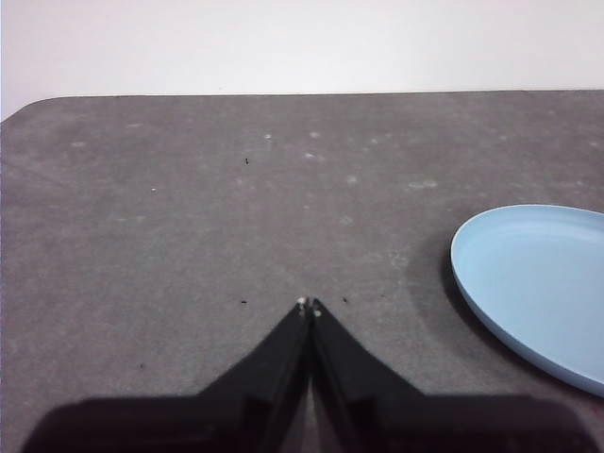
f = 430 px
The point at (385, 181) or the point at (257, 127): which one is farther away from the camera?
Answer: It's the point at (257, 127).
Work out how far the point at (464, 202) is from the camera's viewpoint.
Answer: Maybe 44.1 cm.
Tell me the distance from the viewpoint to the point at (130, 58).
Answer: Roughly 69.2 cm.
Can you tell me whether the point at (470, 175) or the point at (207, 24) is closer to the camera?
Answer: Should be the point at (470, 175).
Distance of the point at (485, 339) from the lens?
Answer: It's about 28.4 cm away.
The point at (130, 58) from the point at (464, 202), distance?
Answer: ~56.8 cm
